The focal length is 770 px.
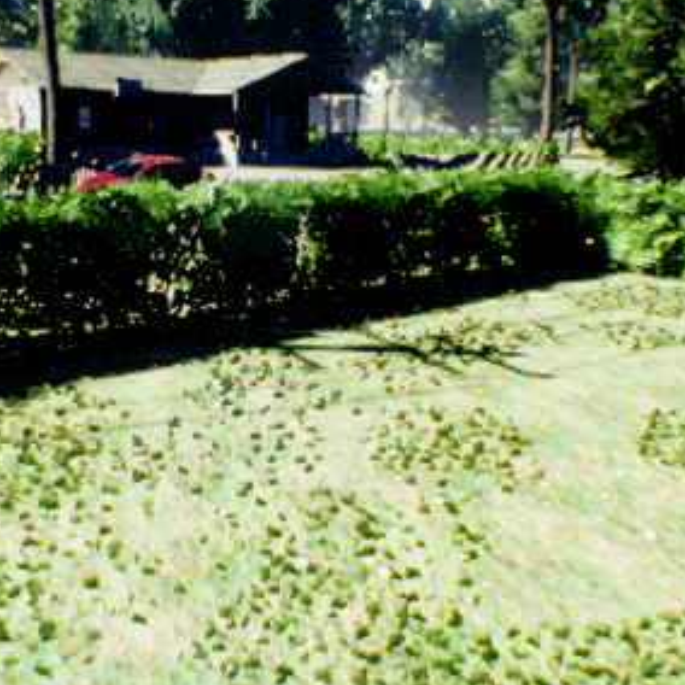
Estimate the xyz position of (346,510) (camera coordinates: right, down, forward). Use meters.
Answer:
(-0.01, 1.35, 6.41)

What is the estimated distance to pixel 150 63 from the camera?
4935 centimetres

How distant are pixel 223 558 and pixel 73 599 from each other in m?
1.10

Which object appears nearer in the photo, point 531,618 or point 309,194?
point 531,618

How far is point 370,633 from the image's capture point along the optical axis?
490 cm

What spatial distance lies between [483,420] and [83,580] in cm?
473

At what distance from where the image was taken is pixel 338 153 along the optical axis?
51.2 metres

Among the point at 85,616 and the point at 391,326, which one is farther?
the point at 391,326

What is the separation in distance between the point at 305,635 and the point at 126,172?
71.4 ft

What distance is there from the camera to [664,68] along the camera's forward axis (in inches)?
803

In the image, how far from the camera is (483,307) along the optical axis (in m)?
13.6

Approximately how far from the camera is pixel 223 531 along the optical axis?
589 cm

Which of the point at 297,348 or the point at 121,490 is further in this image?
the point at 297,348

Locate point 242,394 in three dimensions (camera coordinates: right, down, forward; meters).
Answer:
(-1.17, 0.57, 8.65)

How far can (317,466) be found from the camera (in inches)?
281

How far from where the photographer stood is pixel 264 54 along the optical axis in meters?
64.5

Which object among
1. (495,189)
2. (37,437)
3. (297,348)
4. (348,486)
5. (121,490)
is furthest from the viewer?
(495,189)

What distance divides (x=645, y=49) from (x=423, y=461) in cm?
1711

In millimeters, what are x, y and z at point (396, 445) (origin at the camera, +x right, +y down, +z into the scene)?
(464, 968, 7594)

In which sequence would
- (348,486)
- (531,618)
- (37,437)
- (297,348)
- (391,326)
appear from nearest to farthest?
(531,618), (348,486), (37,437), (297,348), (391,326)

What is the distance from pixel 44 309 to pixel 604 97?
1715 centimetres

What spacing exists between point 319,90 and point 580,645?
47.2 metres

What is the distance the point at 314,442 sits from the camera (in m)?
7.65
